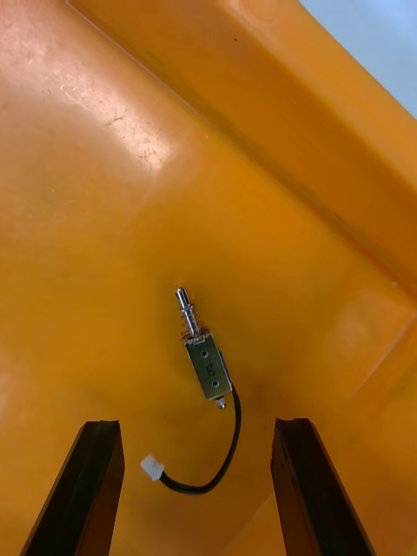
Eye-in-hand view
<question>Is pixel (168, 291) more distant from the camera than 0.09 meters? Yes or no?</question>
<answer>yes</answer>
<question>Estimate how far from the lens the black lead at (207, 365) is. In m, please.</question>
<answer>roughly 0.157 meters</answer>
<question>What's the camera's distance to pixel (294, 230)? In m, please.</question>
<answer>roughly 0.168 meters</answer>
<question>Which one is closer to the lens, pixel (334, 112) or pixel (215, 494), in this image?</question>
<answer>pixel (334, 112)</answer>
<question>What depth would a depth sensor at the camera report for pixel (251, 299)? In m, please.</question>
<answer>roughly 0.171 meters</answer>
